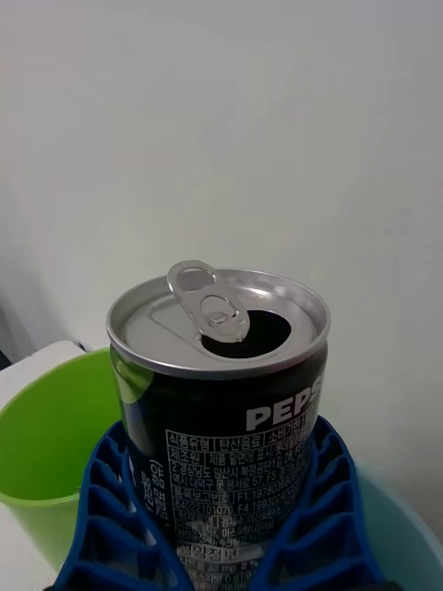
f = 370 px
which of the point at (319, 245) and the point at (101, 254) does the camera see from farther away
Answer:
The point at (101, 254).
What's the depth of the point at (349, 32) in this frame (mm)?
Answer:
177 mm.
How far are the point at (277, 26) and the point at (319, 245) from each other (mm)?
Answer:
130 mm.
